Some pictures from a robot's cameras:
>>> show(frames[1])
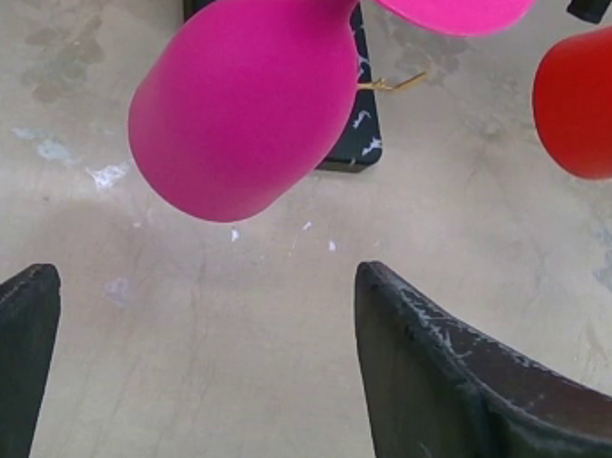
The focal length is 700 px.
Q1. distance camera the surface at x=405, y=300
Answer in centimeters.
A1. It's roughly 12.2cm from the lens.

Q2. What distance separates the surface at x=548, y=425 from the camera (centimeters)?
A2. 7.1cm from the camera.

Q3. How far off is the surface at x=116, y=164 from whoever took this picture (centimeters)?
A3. It's about 41.3cm away.

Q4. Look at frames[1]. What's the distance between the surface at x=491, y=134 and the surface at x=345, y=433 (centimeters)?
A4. Best guess: 28.1cm.

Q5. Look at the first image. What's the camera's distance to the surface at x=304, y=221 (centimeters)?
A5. The camera is 47.0cm from the surface at x=304, y=221.

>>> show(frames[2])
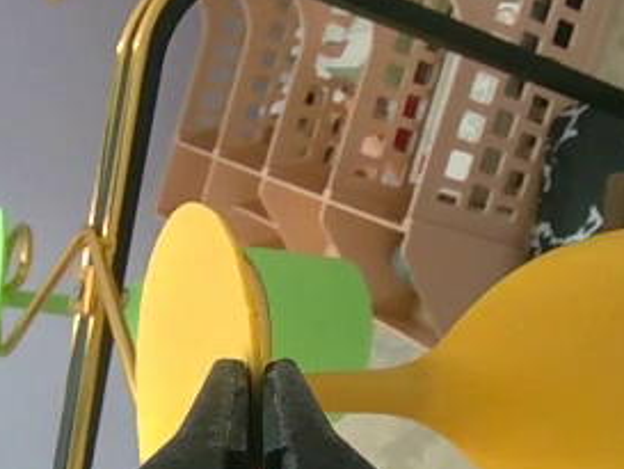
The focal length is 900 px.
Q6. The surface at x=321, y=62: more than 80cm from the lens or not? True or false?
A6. False.

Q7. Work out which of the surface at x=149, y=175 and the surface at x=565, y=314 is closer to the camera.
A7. The closer one is the surface at x=565, y=314.

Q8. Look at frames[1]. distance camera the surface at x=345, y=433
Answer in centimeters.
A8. Depth: 44.4cm.

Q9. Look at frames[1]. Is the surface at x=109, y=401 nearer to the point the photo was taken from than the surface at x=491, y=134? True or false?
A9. True.

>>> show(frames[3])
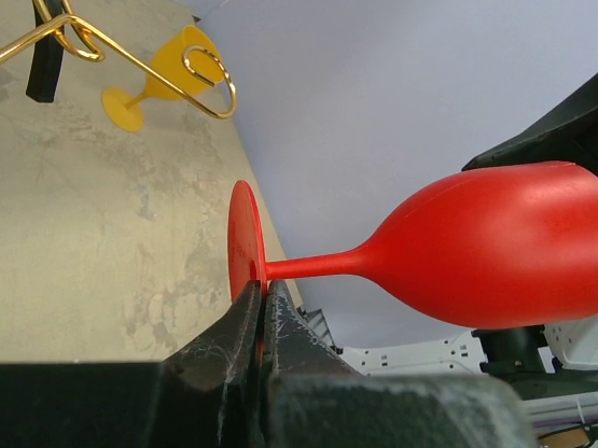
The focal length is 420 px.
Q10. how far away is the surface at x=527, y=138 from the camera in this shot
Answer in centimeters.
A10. The depth is 25.8cm.

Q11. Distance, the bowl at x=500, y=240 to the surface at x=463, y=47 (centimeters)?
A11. Just about 73.7cm.

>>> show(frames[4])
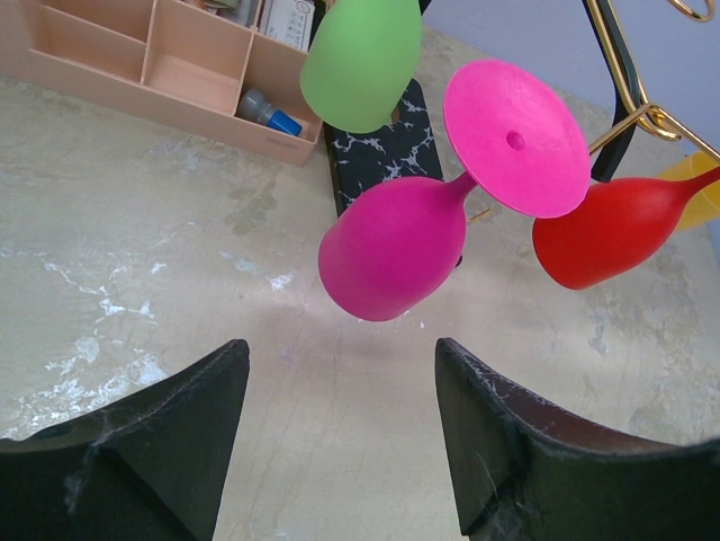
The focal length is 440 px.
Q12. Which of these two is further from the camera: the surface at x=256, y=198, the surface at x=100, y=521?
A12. I'd go with the surface at x=256, y=198.

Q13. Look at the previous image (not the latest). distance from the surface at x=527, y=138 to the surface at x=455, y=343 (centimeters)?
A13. Close to 36.9cm.

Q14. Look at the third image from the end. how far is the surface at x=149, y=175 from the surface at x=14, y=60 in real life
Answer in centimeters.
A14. Around 14.9cm.

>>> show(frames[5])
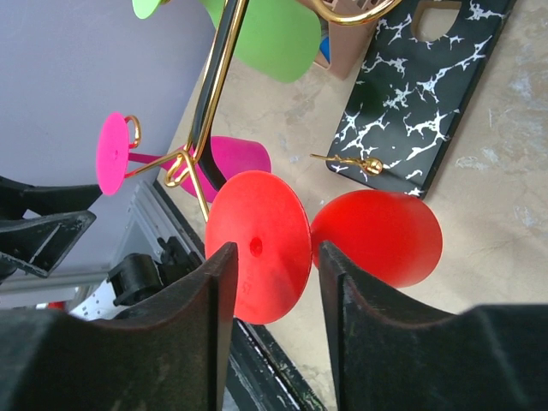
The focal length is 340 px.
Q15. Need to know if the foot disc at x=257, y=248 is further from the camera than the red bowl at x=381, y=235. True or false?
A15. False.

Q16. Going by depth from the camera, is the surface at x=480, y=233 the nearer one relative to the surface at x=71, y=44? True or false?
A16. True.

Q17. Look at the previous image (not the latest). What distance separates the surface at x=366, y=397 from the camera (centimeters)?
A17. I'd estimate 41.5cm.

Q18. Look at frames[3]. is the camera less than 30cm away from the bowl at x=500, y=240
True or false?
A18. True.

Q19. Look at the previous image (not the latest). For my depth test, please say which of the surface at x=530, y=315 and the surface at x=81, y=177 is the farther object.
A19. Farther: the surface at x=530, y=315

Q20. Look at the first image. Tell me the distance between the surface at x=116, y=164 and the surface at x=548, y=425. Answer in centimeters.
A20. Best guess: 37.3cm.

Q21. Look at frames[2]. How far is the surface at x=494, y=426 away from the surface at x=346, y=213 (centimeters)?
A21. About 35.4cm, straight-line.

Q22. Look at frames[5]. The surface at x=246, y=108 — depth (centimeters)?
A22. Looks like 60.3cm.

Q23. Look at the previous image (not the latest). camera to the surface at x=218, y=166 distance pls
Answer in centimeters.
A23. Approximately 43.0cm.

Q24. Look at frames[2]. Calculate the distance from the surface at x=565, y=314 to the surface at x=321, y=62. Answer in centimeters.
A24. Somewhere around 42.9cm.

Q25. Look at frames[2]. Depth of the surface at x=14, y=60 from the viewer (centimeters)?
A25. Estimated at 71.3cm.

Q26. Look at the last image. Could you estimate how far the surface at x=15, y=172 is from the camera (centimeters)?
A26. About 64.0cm from the camera.

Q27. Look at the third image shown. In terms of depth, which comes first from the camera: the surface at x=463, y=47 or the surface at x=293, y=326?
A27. The nearer one is the surface at x=293, y=326.

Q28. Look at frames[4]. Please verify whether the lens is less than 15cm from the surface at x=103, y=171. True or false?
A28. False.

